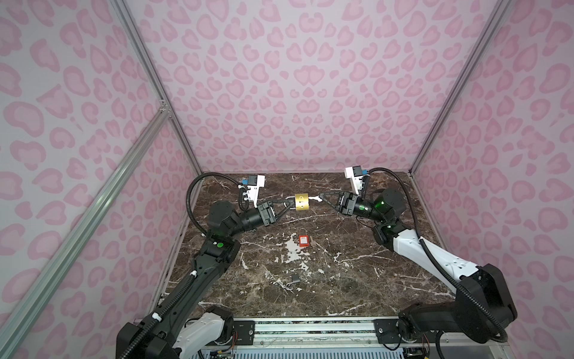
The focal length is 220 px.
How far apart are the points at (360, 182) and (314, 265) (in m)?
0.415
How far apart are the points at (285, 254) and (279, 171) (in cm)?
50.3
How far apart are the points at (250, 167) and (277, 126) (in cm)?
30.6
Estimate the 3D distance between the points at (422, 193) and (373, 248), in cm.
48.4
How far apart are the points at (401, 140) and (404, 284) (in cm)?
67.8
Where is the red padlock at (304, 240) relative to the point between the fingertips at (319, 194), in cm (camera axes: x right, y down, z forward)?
-3.3, 19.9, 27.2
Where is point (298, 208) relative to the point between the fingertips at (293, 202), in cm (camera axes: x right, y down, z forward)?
1.5, 1.8, -0.2
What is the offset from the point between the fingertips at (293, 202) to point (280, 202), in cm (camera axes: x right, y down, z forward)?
-3.4, 0.1, -1.8
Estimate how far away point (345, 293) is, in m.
0.830
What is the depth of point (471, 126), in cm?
86.4
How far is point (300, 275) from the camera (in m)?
0.872
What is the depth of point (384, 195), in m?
0.585
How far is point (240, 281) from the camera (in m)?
0.861
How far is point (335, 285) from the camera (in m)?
0.849
